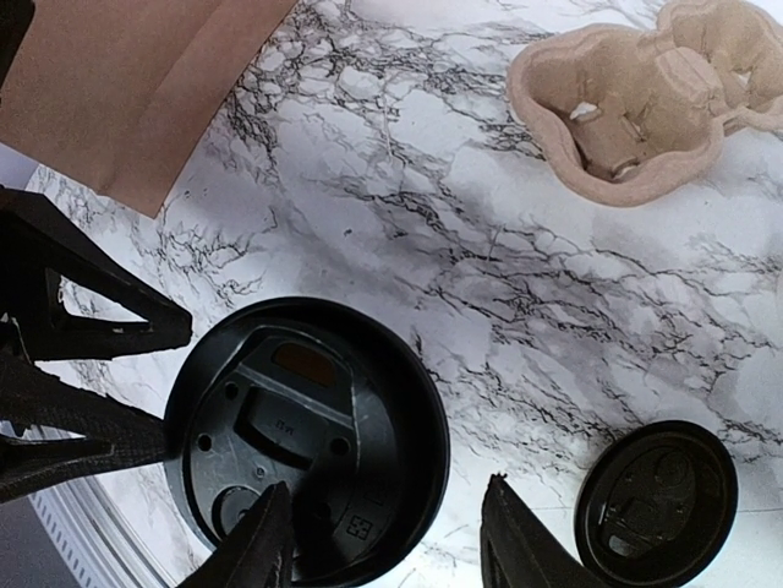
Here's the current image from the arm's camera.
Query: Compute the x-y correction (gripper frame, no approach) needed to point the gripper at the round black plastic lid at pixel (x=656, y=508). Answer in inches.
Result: Go 5.5in right and 3.3in down.
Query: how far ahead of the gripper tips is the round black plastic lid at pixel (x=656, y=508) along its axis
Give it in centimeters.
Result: Around 3.6cm to go.
